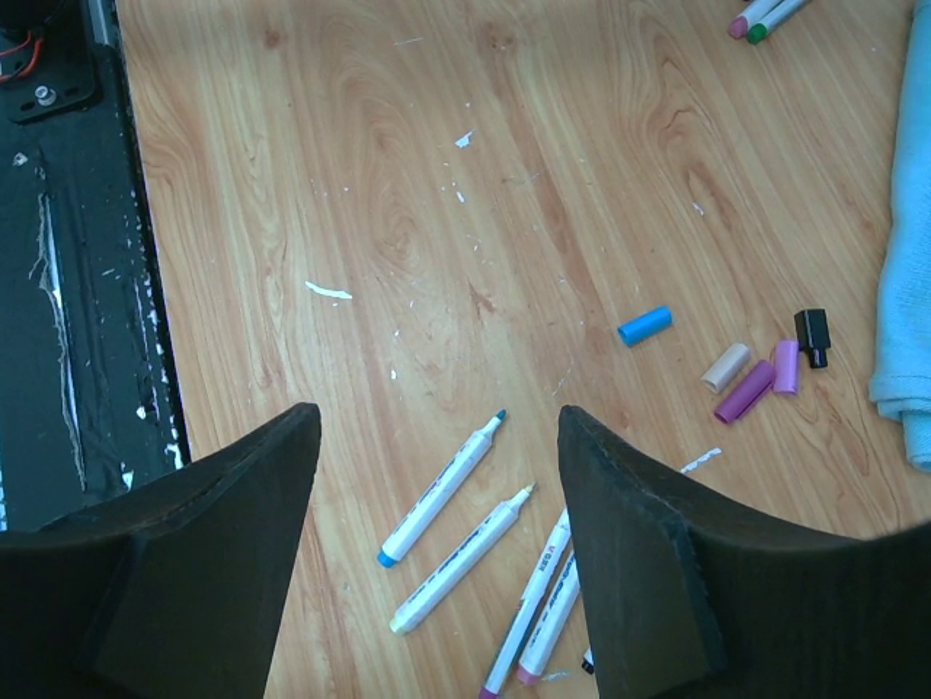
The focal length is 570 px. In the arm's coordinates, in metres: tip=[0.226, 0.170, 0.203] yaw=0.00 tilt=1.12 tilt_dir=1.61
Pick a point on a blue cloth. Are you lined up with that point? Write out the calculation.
Blue cloth: at (899, 386)
Where the gripper would land if lowered straight down: (472, 458)
Error right in the image ≈ 0.226 m
Error up in the image ≈ 0.034 m
Image right, in the arm's axes = (cos(yaw), sin(yaw)) = (cos(0.00), sin(0.00)) = (1.000, 0.000)
Image up, in the arm's axes = (-sin(yaw), cos(yaw)) = (0.000, 1.000)
Move = error right × image right + error up × image up = 0.226 × (1.000, 0.000) + 0.034 × (0.000, 1.000) = (0.226, 0.034) m
New position = tip + move = (0.226, 0.170) + (0.226, 0.034) = (0.452, 0.204) m
Length of the move = √(0.226² + 0.034²) = 0.229 m
Lined up (within 0.02 m)? 0.229 ≥ 0.02, so no
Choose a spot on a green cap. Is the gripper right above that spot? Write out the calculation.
Green cap: at (758, 32)
Where the gripper would land if lowered straight down: (472, 458)
Error right in the image ≈ 0.192 m
Error up in the image ≈ 0.276 m
Image right, in the arm's axes = (cos(yaw), sin(yaw)) = (cos(0.00), sin(0.00)) = (1.000, 0.000)
Image up, in the arm's axes = (-sin(yaw), cos(yaw)) = (0.000, 1.000)
Move = error right × image right + error up × image up = 0.192 × (1.000, 0.000) + 0.276 × (0.000, 1.000) = (0.192, 0.276) m
New position = tip + move = (0.226, 0.170) + (0.192, 0.276) = (0.418, 0.446) m
Length of the move = √(0.192² + 0.276²) = 0.336 m
Lined up (within 0.02 m)? 0.336 ≥ 0.02, so no
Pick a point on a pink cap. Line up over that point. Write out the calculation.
Pink cap: at (787, 348)
Where the gripper would land if lowered straight down: (472, 458)
Error right in the image ≈ 0.181 m
Error up in the image ≈ 0.060 m
Image right, in the arm's axes = (cos(yaw), sin(yaw)) = (cos(0.00), sin(0.00)) = (1.000, 0.000)
Image up, in the arm's axes = (-sin(yaw), cos(yaw)) = (0.000, 1.000)
Move = error right × image right + error up × image up = 0.181 × (1.000, 0.000) + 0.060 × (0.000, 1.000) = (0.181, 0.060) m
New position = tip + move = (0.226, 0.170) + (0.181, 0.060) = (0.407, 0.230) m
Length of the move = √(0.181² + 0.060²) = 0.191 m
Lined up before moving (within 0.02 m)? 0.191 ≥ 0.02, so no
